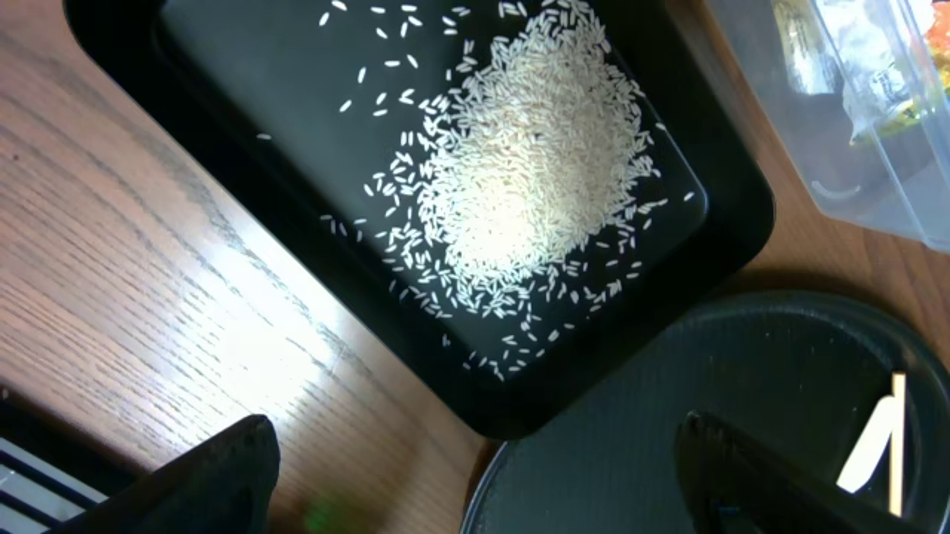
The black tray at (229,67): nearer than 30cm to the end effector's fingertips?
yes

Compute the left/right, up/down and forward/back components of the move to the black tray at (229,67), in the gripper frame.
11.4cm to the left, then 5.8cm up, then 16.4cm forward

